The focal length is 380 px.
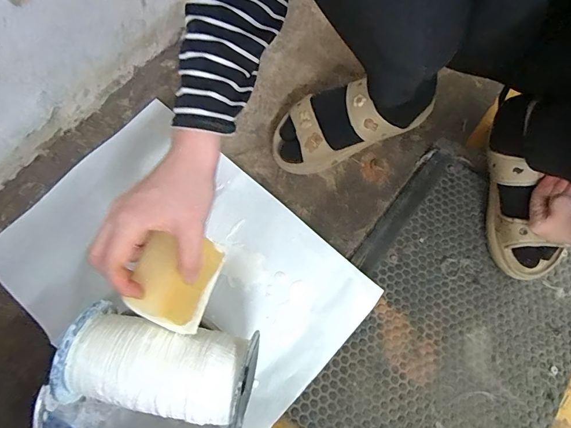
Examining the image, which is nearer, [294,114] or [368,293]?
[368,293]

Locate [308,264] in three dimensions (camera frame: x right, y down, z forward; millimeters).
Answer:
(33, 69, 519)

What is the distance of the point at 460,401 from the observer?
45.2 centimetres

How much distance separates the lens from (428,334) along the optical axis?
483 mm

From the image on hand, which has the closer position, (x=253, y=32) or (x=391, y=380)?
(x=253, y=32)

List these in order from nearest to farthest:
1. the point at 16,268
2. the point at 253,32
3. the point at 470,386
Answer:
the point at 253,32 < the point at 470,386 < the point at 16,268

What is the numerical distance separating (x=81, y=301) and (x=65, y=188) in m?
0.165

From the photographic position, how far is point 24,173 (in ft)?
1.933

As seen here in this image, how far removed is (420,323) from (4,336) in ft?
1.714

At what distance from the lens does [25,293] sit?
51.8 cm

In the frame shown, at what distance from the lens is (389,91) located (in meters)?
0.441

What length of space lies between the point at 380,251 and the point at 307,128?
199mm

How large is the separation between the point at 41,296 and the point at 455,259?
544 mm

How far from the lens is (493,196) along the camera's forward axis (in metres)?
0.520

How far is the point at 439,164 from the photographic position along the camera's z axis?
568mm

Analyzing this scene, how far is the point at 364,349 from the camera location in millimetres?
480

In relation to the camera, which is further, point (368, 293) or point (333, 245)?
point (333, 245)

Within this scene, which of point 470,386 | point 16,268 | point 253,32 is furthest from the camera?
point 16,268

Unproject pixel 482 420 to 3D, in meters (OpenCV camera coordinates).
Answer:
(0.239, 0.251, 0.443)

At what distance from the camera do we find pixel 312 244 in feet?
1.724

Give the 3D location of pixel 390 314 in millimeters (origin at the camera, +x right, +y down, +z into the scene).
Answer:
(140, 133, 494)

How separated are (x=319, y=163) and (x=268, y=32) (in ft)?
0.697

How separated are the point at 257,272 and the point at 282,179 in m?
0.144
